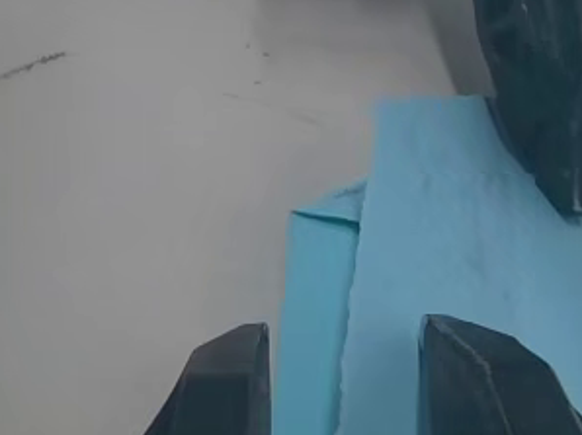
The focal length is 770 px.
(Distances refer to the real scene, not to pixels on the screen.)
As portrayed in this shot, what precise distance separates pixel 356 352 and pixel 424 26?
0.329 ft

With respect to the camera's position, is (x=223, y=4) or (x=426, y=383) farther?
(x=223, y=4)

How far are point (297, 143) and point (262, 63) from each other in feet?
0.077

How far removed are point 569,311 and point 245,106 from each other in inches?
2.85

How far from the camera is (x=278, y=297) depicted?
0.124 m

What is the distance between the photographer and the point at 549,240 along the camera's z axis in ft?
0.441

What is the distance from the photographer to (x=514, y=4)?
0.457ft

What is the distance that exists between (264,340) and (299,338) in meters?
0.027

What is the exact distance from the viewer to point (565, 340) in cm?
12.1

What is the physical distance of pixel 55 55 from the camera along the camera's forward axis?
0.505 feet

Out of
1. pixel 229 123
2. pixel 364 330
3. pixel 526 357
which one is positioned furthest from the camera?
pixel 229 123

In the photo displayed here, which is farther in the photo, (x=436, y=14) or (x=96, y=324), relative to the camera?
(x=436, y=14)

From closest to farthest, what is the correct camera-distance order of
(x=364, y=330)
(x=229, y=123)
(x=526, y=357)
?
(x=526, y=357) < (x=364, y=330) < (x=229, y=123)

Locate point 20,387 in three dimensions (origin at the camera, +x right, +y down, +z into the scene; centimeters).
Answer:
(-3.9, 2.5, 10.9)

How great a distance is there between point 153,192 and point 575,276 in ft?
0.244

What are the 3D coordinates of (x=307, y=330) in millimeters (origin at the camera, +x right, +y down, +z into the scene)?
(3, 18, 118)

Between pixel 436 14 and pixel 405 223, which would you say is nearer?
pixel 405 223

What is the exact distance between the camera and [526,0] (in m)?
0.138

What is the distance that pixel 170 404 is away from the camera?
0.075 metres

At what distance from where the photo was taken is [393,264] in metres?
0.123

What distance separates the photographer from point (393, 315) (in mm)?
112

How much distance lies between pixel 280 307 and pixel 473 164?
1.86 inches

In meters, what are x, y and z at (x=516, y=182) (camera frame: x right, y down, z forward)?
(0.042, -0.006, 0.143)
